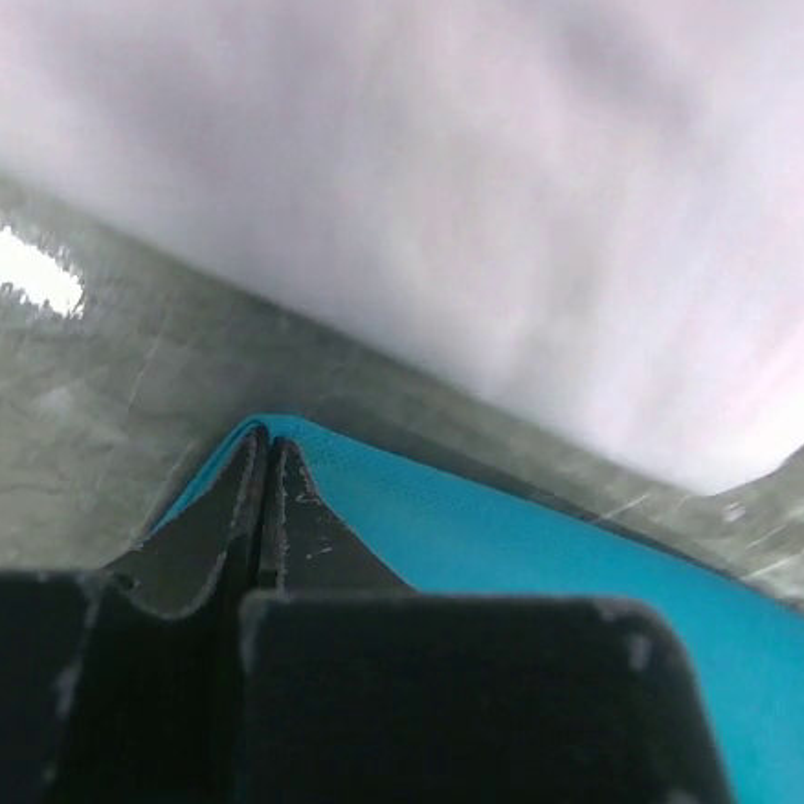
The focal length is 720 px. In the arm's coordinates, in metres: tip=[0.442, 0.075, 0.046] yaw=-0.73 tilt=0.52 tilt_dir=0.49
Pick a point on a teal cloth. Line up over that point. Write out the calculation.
Teal cloth: pixel (795, 698)
Spot straight below the gripper: (254, 389)
Gap right in the image ≈ 0.191 m
Gap up in the image ≈ -0.132 m
Image right, in the arm's axes = (cos(yaw), sin(yaw)) = (cos(-0.73), sin(-0.73)) = (0.745, -0.667)
Image up, in the arm's axes = (-sin(yaw), cos(yaw)) = (0.667, 0.745)
Move = gap right · image right + gap up · image up = 0.191 · (0.745, -0.667) + (-0.132) · (0.667, 0.745) = (0.054, -0.226) m
Goal = tip + move = (0.442, 0.075) + (0.054, -0.226) = (0.496, -0.151) m
Distance to move = √(0.054² + (-0.226)²) = 0.232 m
Lined up before moving (within 0.02 m)? 0.232 ≥ 0.02, so no
